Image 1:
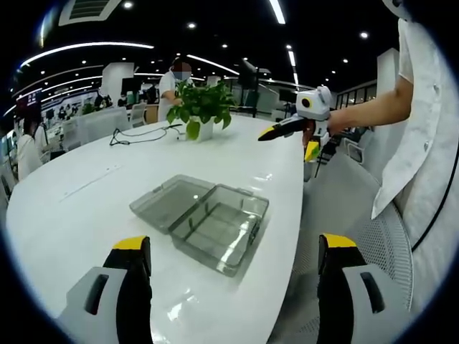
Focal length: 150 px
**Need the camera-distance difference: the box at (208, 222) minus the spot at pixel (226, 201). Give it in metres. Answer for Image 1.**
About -0.048 m

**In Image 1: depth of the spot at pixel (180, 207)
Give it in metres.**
About 0.270 m

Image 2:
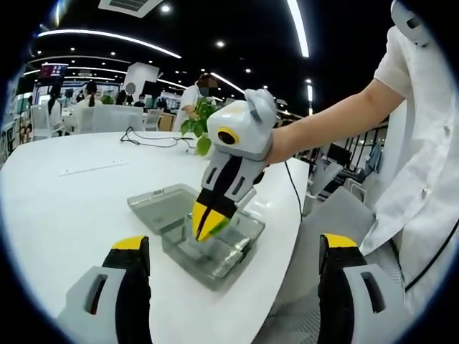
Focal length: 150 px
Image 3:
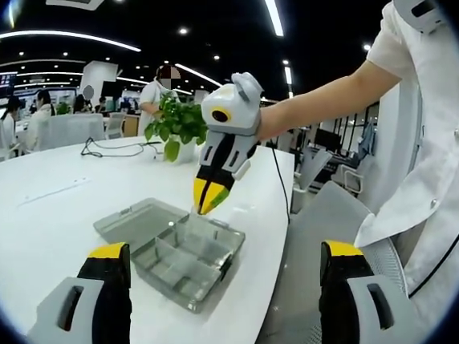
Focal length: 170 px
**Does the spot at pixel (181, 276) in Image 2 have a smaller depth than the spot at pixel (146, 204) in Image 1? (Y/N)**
Y

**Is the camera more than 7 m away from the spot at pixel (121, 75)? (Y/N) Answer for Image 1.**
N

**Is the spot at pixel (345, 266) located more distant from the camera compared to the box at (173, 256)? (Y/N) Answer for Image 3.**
N

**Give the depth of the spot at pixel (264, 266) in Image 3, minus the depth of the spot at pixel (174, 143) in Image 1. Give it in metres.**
-0.412 m

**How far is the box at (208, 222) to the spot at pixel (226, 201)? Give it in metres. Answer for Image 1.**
About 0.067 m

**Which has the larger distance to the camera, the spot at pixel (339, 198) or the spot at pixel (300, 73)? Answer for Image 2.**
The spot at pixel (300, 73)

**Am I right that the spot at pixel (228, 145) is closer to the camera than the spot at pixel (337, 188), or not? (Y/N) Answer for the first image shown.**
N

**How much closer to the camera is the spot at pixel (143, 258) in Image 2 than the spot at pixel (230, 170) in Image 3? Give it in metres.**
0.157 m

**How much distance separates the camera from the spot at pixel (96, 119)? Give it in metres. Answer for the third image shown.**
About 0.879 m

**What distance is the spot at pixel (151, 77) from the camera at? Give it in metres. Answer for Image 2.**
About 4.215 m

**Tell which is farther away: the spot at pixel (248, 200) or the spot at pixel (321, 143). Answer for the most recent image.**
The spot at pixel (321, 143)

